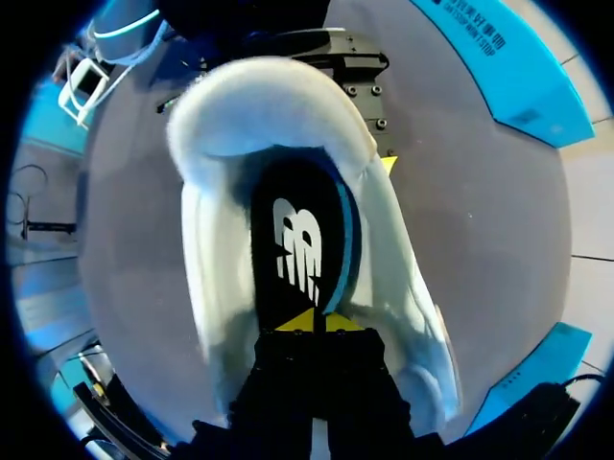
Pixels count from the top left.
Work out which of point (360, 80) and point (478, 251) is closer to the camera.
Answer: point (360, 80)
how far point (461, 333) from point (478, 251)
Use centimetres.
Answer: ~8.8 centimetres
Depth to point (413, 73), please. Use centimetres.
Answer: ~14.8 centimetres
How far away from the viewer does point (157, 279) sit? Use centimetres.
Answer: ~14.5 centimetres
How distant is point (482, 140) from point (463, 110)? Use centimetres.
Answer: ~3.9 centimetres
Give me the range from the camera to point (463, 110). Use centimetres.
Answer: ~15.1 centimetres
please estimate depth for point (461, 333)
Use centimetres.
Answer: ~15.8 centimetres
